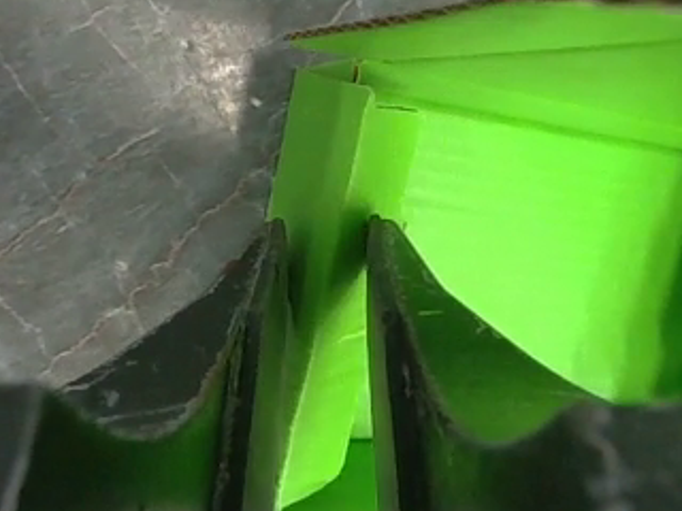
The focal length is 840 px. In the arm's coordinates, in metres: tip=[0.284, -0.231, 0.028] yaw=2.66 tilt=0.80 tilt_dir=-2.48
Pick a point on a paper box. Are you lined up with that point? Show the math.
Paper box: pixel (559, 241)
Where the gripper would land if it went straight down: (324, 245)
Error right in the image ≈ 0.064 m
Error up in the image ≈ -0.010 m
Image right, in the arm's axes = (cos(yaw), sin(yaw)) = (cos(2.66), sin(2.66)) = (-0.886, 0.463)
Image up, in the arm's axes = (-sin(yaw), cos(yaw)) = (-0.463, -0.886)
Move = error right * image right + error up * image up = 0.064 * (-0.886, 0.463) + (-0.010) * (-0.463, -0.886) = (-0.052, 0.038) m
New position = tip + move = (0.284, -0.231) + (-0.052, 0.038) = (0.232, -0.193) m
Distance to move = sqrt((-0.052)^2 + 0.038^2) = 0.064 m
Lined up (within 0.02 m)? 0.064 >= 0.02, so no
